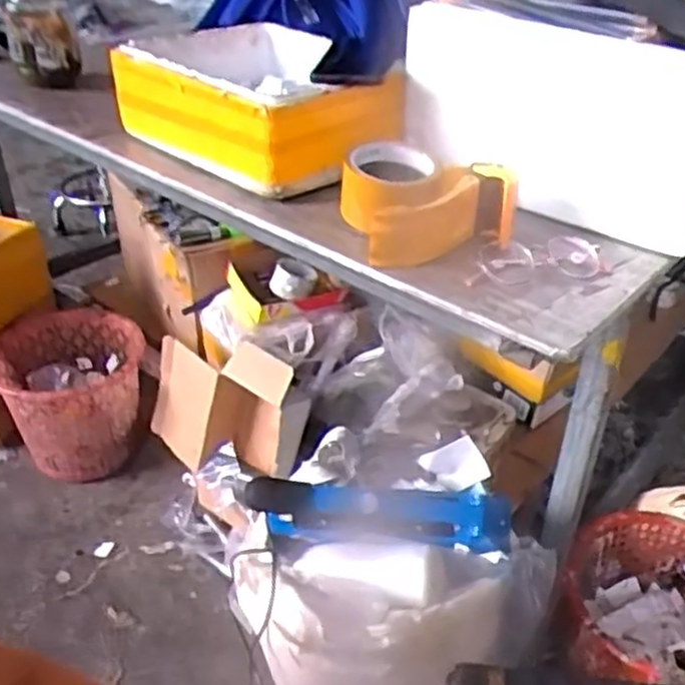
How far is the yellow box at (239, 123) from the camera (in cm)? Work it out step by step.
Endpoints: (117, 107), (401, 133)
Physical size: about 32.7 cm
Size in the image = sqrt((401 - 117)^2 + (133 - 107)^2) = 285 px
Focal length: about 750 px
Depth = focal length * physical size / size in the image = 750 * 32.7 / 285 = 86.1 cm
